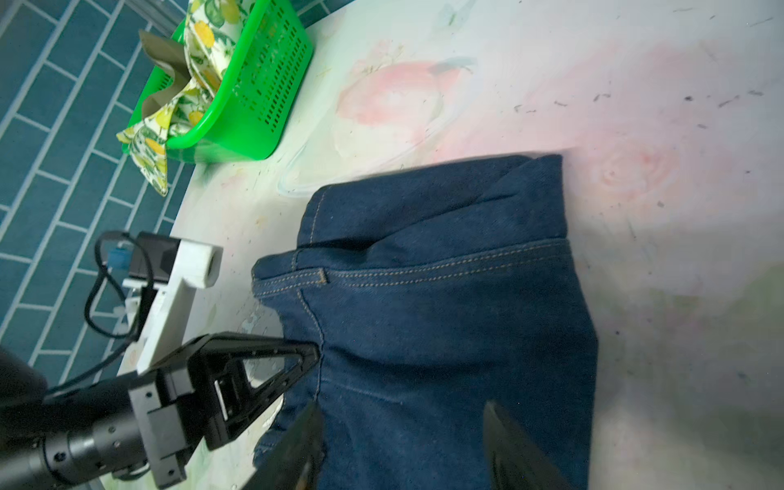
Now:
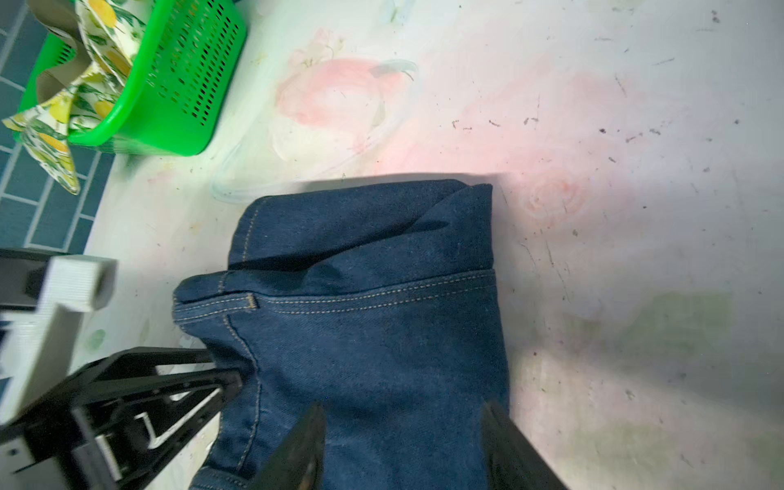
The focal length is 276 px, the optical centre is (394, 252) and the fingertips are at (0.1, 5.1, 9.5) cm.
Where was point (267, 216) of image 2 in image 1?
[332, 199]
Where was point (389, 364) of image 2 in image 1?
[457, 333]
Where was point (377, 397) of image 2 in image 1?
[441, 365]
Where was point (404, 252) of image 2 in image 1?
[472, 223]
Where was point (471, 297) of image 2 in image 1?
[547, 265]
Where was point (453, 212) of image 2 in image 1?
[524, 181]
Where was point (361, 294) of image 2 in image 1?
[430, 265]
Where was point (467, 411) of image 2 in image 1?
[540, 378]
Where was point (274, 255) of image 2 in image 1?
[338, 237]
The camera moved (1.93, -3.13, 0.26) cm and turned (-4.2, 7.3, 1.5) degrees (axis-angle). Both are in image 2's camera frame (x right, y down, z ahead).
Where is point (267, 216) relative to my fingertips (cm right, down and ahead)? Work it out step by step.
Match in image 1: (332, 199)
Lens distortion: small
With the camera's turn undone = (332, 199) rotated by (4.2, -7.3, -1.5) degrees = (291, 177)
Parallax in y = 177 - 216 = -39 px
Pixels from centre = 177 - 252 = -75 px
Depth = (focal length · move down - pixels from centre · move ahead) / parallax = (276 · (-3.13) - (-75) · 0.26) / (-39) = (-863.88 - (-19.5)) / (-39) = -844.38 / (-39) = 21.7 cm
Right of the camera ≈ -10.0 cm
Down from the camera ≈ -2.6 cm
Offset = (right, down, depth) - fingertips = (-10.0, -2.6, 21.7) - (0.1, 5.1, 9.5) = (-10.1, -7.7, 12.2) cm
Between the fingers? no
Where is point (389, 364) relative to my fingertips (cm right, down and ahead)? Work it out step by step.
Match in image 1: (457, 333)
Lens distortion: small
With the camera's turn undone = (457, 333) rotated by (4.2, -7.3, -1.5) degrees = (422, 309)
Parallax in y = 309 - 364 = -55 px
Pixels from centre = 309 - 252 = 57 px
Depth = (focal length · move down - pixels from centre · move ahead) / parallax = (276 · (-3.13) - 57 · 0.26) / (-55) = (-863.88 - 14.82) / (-55) = -878.7 / (-55) = 16.0 cm
Right of the camera ≈ -0.3 cm
Down from the camera ≈ 6.0 cm
Offset = (right, down, depth) - fingertips = (-0.3, 6.0, 16.0) - (0.1, 5.1, 9.5) = (-0.4, 0.9, 6.5) cm
Between the fingers? no
